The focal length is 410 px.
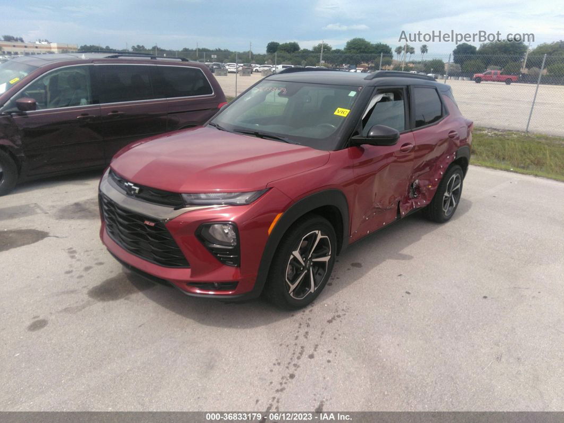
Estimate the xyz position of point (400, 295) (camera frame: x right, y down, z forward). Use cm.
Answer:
(103, 73, 358)

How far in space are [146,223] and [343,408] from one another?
1698mm

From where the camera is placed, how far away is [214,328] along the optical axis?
2.99 meters

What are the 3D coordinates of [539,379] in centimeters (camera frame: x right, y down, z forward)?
(168, 110, 268)

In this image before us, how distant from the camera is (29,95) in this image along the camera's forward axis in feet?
18.1

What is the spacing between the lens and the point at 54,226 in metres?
4.57

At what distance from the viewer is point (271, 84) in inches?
171

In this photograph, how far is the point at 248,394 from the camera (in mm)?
2434

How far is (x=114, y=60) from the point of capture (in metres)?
6.29

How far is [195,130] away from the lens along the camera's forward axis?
4008 mm

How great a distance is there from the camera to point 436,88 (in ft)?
16.2

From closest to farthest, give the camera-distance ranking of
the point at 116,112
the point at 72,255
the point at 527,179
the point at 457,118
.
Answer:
the point at 72,255 < the point at 457,118 < the point at 116,112 < the point at 527,179

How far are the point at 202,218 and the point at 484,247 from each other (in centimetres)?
353

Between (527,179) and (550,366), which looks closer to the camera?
(550,366)

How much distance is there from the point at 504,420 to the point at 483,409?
11 centimetres

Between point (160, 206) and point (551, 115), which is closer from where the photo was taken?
point (160, 206)

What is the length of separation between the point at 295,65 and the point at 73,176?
1790 centimetres

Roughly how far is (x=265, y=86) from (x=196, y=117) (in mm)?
3038

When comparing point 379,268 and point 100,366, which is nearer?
point 100,366

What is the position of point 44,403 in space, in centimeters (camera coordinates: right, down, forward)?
(-133, 107, 230)

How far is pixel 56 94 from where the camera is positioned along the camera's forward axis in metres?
5.76

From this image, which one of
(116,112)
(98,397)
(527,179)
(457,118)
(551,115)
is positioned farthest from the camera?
(551,115)

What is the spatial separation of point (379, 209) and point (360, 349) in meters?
1.47
